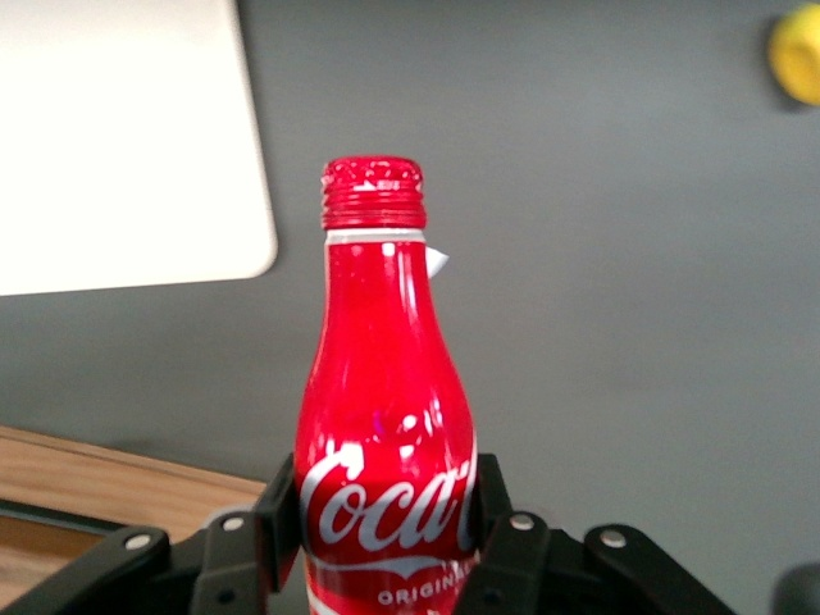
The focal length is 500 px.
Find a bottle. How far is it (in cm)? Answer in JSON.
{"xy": [386, 434], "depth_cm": 11.7}
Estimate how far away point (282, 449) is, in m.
0.554
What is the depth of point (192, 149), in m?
0.434
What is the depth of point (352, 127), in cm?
43.3
